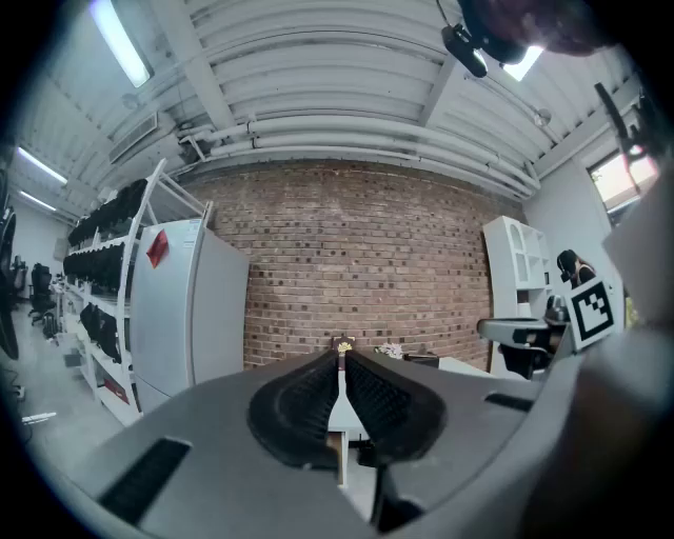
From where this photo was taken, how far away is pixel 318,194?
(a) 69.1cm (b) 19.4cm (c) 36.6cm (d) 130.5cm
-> (d) 130.5cm
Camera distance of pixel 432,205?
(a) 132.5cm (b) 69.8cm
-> (a) 132.5cm
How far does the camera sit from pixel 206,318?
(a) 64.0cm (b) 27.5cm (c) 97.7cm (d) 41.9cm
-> (a) 64.0cm
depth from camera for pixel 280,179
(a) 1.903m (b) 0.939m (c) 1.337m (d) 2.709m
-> (c) 1.337m
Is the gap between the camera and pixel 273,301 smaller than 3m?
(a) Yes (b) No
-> (a) Yes
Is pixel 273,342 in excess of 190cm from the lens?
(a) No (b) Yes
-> (a) No
